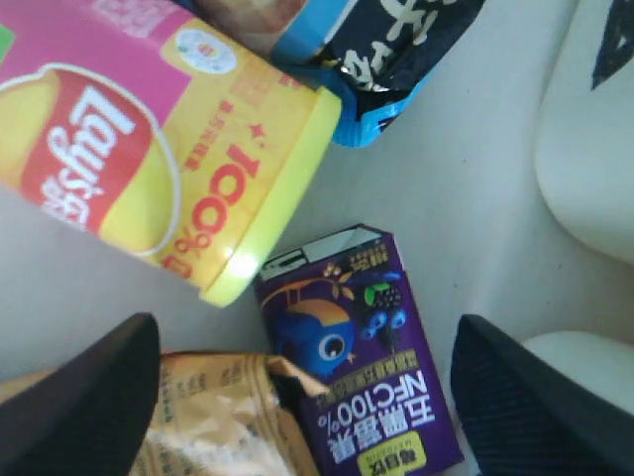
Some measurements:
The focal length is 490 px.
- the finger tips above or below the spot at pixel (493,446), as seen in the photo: above
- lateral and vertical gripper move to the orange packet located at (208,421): 29mm to the left / 30mm down
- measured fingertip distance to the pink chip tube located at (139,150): 62mm
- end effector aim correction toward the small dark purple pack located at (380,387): 22mm to the right / 37mm down
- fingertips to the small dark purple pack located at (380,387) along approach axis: 30mm
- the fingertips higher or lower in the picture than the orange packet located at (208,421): higher
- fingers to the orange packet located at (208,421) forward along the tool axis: 7mm
